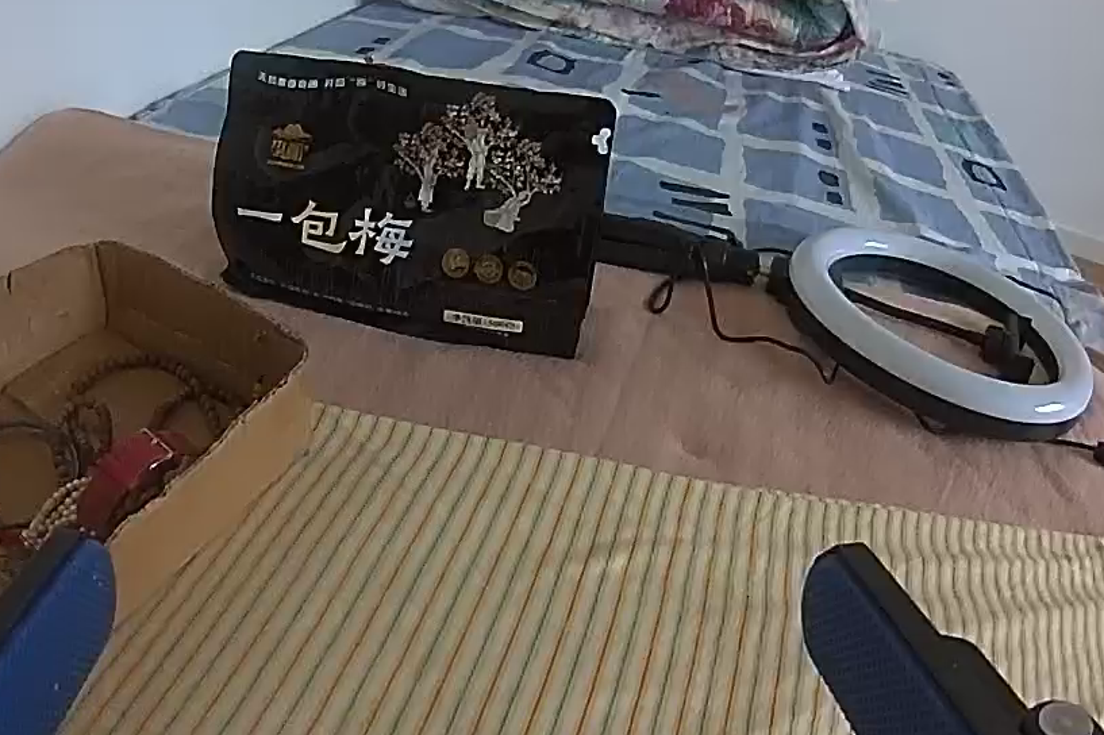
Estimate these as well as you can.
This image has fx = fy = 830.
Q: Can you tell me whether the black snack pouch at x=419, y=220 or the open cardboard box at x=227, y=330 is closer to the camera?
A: open cardboard box
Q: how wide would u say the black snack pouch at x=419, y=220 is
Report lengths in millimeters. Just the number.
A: 155
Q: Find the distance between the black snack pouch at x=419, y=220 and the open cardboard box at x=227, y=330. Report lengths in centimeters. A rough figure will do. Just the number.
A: 14
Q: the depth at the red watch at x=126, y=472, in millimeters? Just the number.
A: 311
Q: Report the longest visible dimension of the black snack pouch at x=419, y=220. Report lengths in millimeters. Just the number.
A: 239
